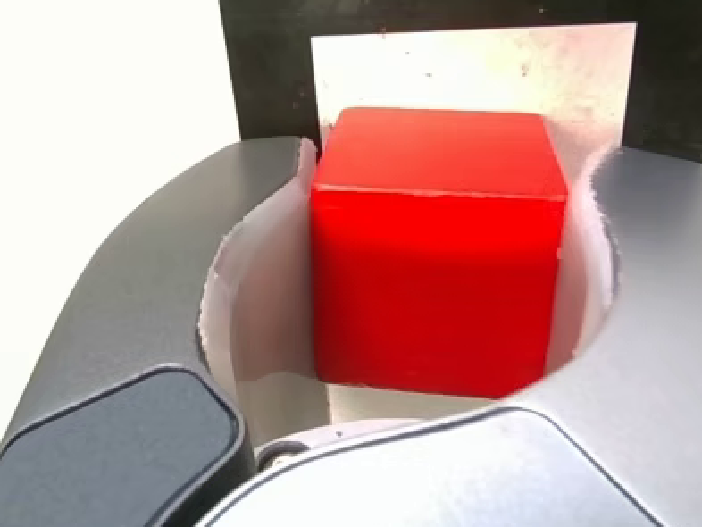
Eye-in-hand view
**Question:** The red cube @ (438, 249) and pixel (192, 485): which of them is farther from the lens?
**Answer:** the red cube @ (438, 249)

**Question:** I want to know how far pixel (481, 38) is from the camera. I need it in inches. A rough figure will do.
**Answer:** 5 inches

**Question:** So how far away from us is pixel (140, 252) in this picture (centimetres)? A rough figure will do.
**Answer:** 9 centimetres

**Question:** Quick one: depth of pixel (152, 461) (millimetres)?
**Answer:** 66 millimetres

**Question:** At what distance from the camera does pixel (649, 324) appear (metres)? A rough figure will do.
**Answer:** 0.07 metres

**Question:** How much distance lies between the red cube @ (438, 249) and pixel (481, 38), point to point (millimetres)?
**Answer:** 50 millimetres

